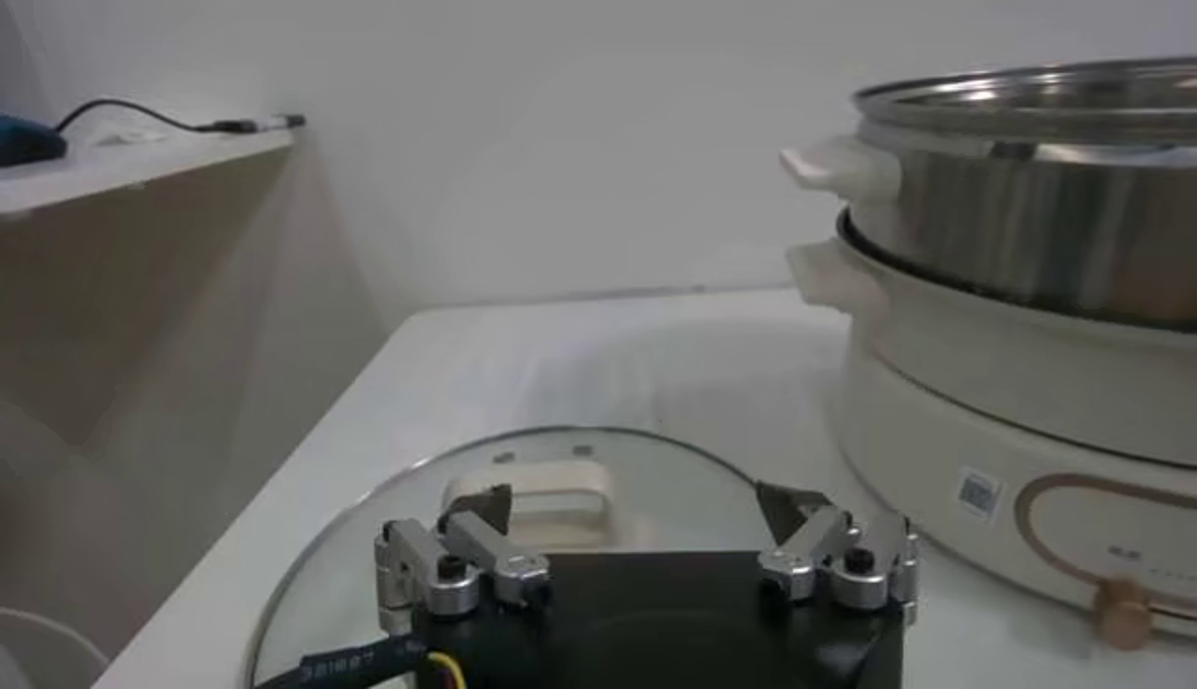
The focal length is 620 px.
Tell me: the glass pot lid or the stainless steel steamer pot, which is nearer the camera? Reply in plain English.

The stainless steel steamer pot is the nearer one.

